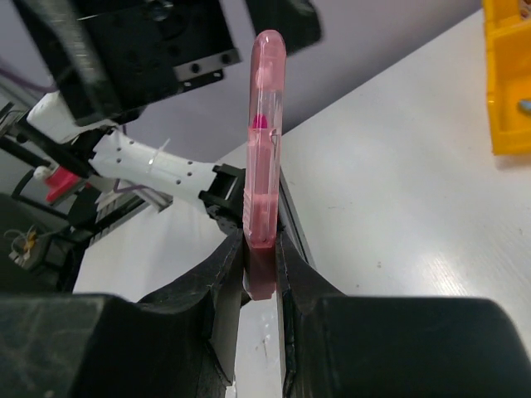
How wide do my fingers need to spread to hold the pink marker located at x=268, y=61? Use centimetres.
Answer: 1.3 cm
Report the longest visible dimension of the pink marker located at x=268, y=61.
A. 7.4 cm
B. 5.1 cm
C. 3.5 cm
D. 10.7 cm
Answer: D. 10.7 cm
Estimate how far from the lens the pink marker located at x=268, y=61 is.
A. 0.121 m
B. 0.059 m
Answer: A. 0.121 m
